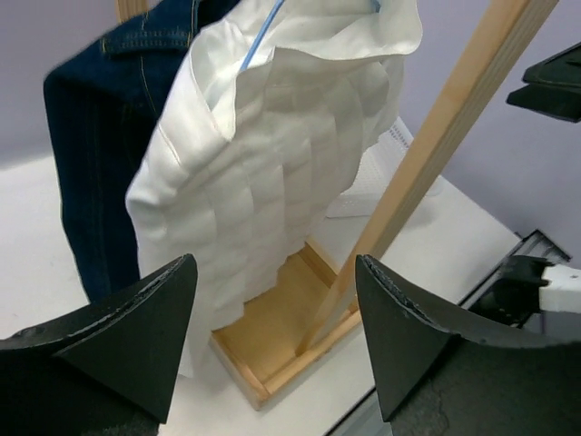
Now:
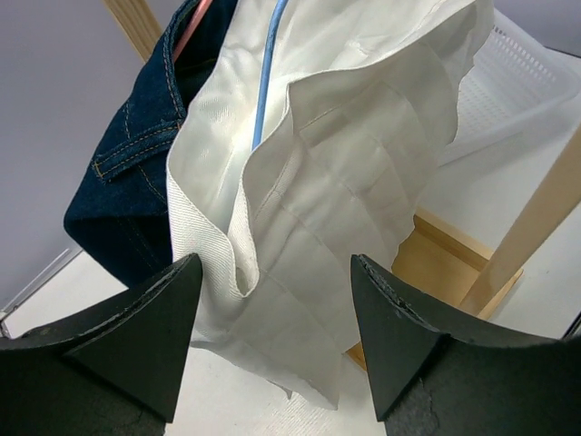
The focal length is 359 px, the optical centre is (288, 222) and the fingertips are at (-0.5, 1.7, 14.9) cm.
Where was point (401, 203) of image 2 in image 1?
[304, 209]
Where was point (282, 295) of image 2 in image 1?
[208, 211]
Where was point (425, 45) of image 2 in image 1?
[354, 89]
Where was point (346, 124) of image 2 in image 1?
[291, 111]
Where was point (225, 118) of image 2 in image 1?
[217, 54]
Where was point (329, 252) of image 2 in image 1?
[251, 198]
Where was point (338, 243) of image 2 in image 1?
[259, 197]
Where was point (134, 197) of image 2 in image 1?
[123, 79]
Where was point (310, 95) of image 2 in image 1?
[284, 63]
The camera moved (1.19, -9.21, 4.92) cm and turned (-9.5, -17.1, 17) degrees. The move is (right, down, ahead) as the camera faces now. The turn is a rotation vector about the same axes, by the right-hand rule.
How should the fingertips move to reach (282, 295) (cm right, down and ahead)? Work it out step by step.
Same point in image 1: (208, 211)
Lens distortion: small
With the camera's turn undone = (208, 211) rotated by (9.5, 17.1, -17) degrees = (306, 160)
Parallax in y = 160 - 295 = -135 px
Pixels from centre = 160 - 222 = -62 px
Depth = (focal length * move down - pixels from centre * move ahead) / parallax = (359 * (-9.21) - (-62) * 4.92) / (-135) = (-3306.39 - (-305.04)) / (-135) = -3001.35 / (-135) = 22.2 cm
Right of the camera = (x - centre x) * depth / focal length = (282 - 288) * 22.2 / 359 = -0.4 cm
Down from the camera = (y - centre y) * depth / focal length = (295 - 222) * 22.2 / 359 = 4.5 cm
Offset = (right, down, depth) - fingertips = (-0.4, 4.5, 22.2) - (-0.5, 1.7, 14.9) = (0.1, 2.8, 7.3) cm
If I closed now, would that point be between the fingertips? no
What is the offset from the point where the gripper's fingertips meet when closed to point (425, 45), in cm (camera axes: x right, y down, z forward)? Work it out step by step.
Same point in image 1: (354, 89)
Lens distortion: small
With the camera's turn undone = (354, 89) rotated by (9.5, 17.1, -17) degrees = (423, -34)
Parallax in y = -34 - 45 = -79 px
Pixels from centre = -34 - 222 = -256 px
Depth = (focal length * move down - pixels from centre * move ahead) / parallax = (359 * (-9.21) - (-256) * 4.92) / (-79) = (-3306.39 - (-1259.52)) / (-79) = -2046.87 / (-79) = 25.9 cm
Right of the camera ~ 10.0 cm
Down from the camera ~ -12.9 cm
Offset = (right, down, depth) - fingertips = (10.0, -12.9, 25.9) - (-0.5, 1.7, 14.9) = (10.5, -14.6, 11.0) cm
If I closed now, would that point be between the fingertips? no
